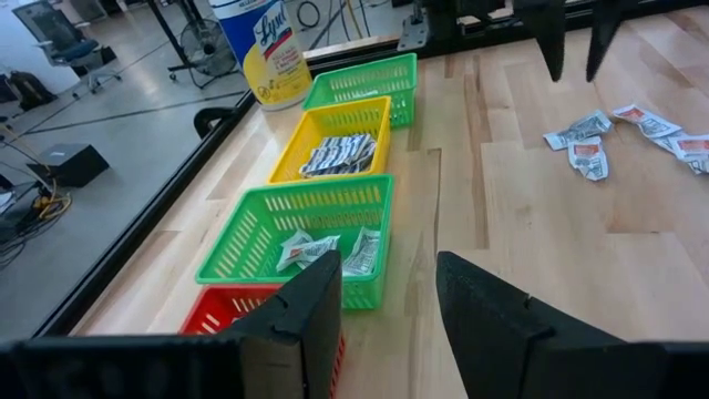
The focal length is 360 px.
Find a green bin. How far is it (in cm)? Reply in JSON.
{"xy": [380, 78], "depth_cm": 54.2}
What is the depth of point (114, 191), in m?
2.680
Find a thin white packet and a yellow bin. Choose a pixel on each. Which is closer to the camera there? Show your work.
Thin white packet: at (594, 125), depth ≈ 37.1 cm
Yellow bin: at (358, 116), depth ≈ 45.6 cm
Compare the depths: 37.1 < 45.6
Closer: thin white packet
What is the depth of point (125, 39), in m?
4.977
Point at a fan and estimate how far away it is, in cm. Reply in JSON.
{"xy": [203, 40], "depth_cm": 353.4}
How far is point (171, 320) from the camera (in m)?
0.340
